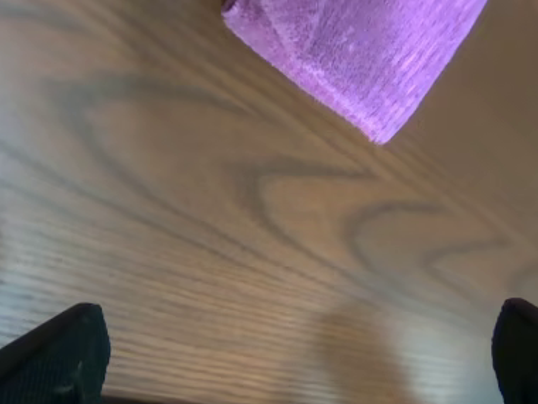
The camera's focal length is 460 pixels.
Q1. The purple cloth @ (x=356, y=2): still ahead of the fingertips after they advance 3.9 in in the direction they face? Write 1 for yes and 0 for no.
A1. 1

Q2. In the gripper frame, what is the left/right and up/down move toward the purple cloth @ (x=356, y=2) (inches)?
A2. 1.4 in right / 1.5 in up

